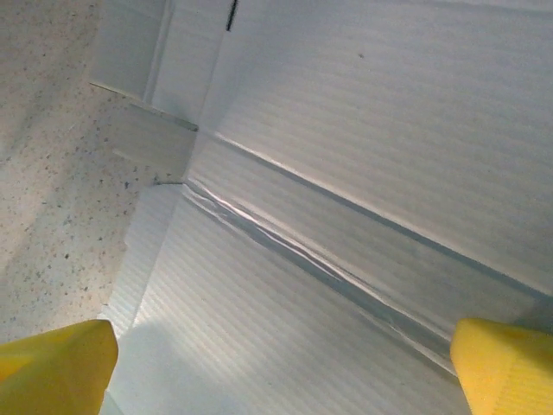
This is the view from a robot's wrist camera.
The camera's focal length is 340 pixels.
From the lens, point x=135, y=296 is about 18.4 cm away.
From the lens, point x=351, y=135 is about 12.1 cm away.
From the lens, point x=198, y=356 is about 15.5 cm away.
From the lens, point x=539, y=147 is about 9.1 cm away.
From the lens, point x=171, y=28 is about 18.2 cm away.
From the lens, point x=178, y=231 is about 16.8 cm away.
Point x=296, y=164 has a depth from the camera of 13.3 cm.
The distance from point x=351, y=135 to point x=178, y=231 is 9.7 cm.
